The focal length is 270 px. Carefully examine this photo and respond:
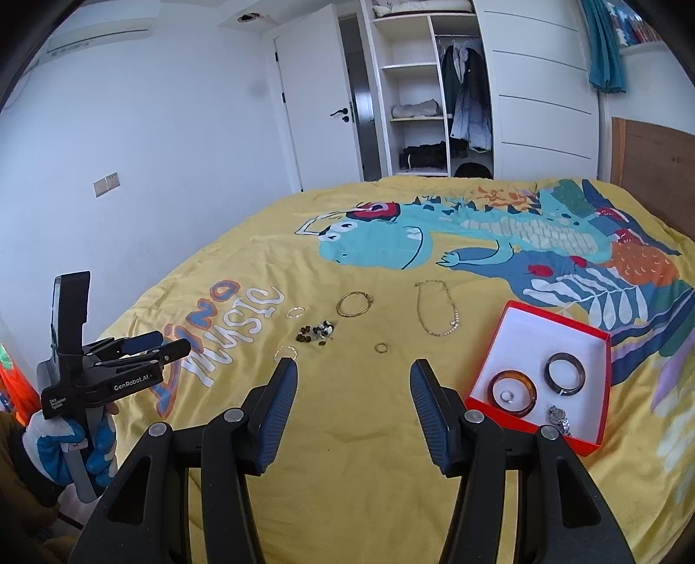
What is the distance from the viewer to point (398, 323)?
18.09 inches

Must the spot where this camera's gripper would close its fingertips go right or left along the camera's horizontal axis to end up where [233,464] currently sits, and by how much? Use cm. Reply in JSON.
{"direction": "left", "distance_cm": 3.4}

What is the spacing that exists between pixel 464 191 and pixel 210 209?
1650 mm

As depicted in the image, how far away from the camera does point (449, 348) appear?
0.393 metres

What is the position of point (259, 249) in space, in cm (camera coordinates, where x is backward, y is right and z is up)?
(-79.4, -29.3, 14.6)

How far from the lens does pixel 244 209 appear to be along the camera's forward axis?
1980mm

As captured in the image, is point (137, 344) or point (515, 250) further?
point (515, 250)

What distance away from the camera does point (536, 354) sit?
1.118 ft

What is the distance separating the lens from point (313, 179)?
7.457 feet

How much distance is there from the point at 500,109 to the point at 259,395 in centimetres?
169.7

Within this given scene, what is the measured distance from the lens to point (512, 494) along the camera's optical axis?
190mm

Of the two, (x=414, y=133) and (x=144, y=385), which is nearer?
(x=144, y=385)

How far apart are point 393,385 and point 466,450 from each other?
0.298 metres

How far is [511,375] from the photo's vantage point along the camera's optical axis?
12.71 inches

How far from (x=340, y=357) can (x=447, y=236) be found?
18.25 inches

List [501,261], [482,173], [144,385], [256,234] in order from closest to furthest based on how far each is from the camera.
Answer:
[144,385], [501,261], [256,234], [482,173]

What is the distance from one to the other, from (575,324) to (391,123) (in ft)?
5.259

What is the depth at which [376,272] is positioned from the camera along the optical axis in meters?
0.590

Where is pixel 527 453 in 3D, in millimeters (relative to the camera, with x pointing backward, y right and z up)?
(-62, 56, -51)

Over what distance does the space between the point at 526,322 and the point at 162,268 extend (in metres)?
1.806

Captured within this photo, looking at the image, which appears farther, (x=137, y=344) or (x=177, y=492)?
(x=137, y=344)

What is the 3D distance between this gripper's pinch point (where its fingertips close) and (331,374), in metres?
0.275

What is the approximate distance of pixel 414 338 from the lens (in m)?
0.426

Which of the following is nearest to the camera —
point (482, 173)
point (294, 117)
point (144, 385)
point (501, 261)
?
point (144, 385)

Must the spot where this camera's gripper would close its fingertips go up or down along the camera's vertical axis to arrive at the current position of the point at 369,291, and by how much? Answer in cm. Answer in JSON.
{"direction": "up", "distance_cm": 4.7}

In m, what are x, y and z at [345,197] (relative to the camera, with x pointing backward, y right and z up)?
(-1.141, -0.036, 0.440)

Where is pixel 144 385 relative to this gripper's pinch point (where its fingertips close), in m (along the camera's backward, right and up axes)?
(-0.033, -0.173, -0.037)
